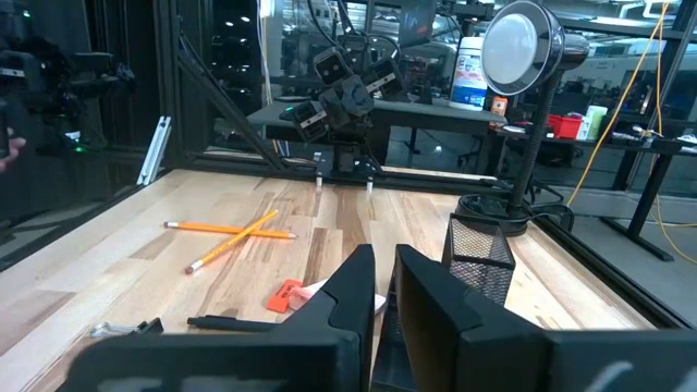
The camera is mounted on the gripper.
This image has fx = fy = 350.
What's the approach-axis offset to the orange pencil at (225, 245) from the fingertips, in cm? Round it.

That'd be 30 centimetres.

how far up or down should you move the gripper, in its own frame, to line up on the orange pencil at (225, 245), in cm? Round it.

It's 16 centimetres down in the gripper's frame.

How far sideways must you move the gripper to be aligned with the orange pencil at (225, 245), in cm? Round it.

That's 18 centimetres left.

